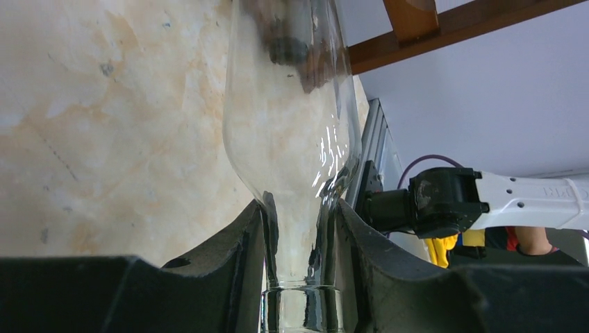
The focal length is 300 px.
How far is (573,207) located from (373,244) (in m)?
0.397

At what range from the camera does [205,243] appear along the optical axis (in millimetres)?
91

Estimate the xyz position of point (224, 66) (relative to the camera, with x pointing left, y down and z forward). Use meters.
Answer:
(0.060, -0.079, 0.236)

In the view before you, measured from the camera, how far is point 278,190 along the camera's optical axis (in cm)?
11.3

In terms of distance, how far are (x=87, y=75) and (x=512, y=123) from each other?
75.0 centimetres

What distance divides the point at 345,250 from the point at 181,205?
11.7cm

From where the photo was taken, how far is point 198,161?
199 mm

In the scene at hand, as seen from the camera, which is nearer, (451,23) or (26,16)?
(26,16)

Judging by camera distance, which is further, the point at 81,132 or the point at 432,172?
the point at 432,172

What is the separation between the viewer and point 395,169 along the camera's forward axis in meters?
0.707

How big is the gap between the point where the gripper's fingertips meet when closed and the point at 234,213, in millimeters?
86

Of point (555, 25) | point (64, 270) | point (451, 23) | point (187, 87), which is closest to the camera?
point (64, 270)

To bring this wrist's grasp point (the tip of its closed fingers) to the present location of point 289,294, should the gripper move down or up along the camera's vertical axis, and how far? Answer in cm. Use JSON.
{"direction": "down", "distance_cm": 2.4}

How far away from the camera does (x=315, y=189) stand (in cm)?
11.4

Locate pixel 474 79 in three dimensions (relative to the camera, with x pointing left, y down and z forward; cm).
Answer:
(-35.5, -17.8, 60.6)

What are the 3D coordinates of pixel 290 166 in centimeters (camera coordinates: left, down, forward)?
(0.3, 0.0, 11.4)

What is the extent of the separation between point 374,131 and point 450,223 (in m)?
0.276

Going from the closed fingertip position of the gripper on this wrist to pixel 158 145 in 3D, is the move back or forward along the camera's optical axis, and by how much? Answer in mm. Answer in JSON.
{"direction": "forward", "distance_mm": 25}

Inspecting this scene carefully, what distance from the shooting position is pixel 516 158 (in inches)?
27.05

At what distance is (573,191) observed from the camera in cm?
35.9

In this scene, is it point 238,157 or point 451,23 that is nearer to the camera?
point 238,157

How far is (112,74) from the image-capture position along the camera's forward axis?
157 millimetres

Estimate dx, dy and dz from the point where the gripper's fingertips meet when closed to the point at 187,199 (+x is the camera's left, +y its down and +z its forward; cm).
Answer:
(6.9, 0.1, 3.6)

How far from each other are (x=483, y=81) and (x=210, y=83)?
59.3cm

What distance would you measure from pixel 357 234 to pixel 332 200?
0.024 meters

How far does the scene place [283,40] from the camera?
0.392 feet

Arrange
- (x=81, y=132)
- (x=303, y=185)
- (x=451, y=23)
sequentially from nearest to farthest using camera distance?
1. (x=303, y=185)
2. (x=81, y=132)
3. (x=451, y=23)
